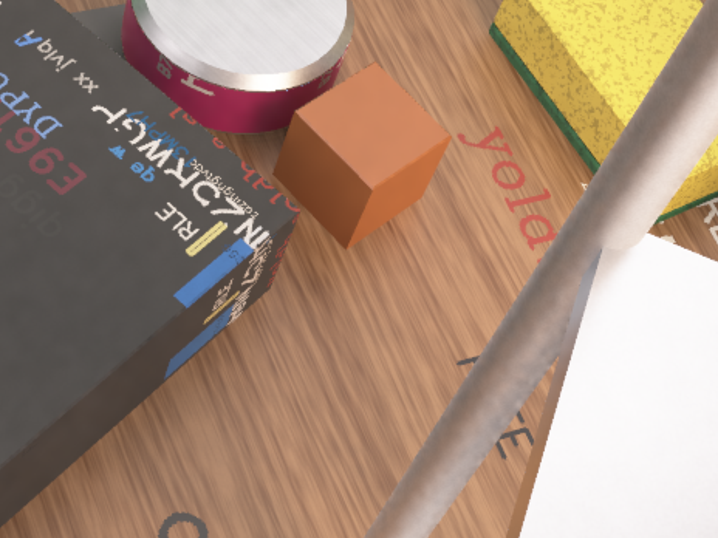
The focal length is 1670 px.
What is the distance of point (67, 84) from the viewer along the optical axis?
0.553 metres

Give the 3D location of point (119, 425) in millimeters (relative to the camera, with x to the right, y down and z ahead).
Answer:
(-79, 52, 551)

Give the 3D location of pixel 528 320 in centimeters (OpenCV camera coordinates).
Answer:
(3.7, 1.1, 37.0)

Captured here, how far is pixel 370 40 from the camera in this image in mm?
666

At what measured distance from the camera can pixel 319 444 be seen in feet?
1.855

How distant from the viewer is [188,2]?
60.7cm

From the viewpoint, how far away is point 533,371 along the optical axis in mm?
385

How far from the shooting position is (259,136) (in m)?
0.627

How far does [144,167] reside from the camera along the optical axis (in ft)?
1.781

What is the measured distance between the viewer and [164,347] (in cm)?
53.1

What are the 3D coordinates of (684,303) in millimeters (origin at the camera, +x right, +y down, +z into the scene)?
(65, 7, 338)

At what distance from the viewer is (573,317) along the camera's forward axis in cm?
34.1
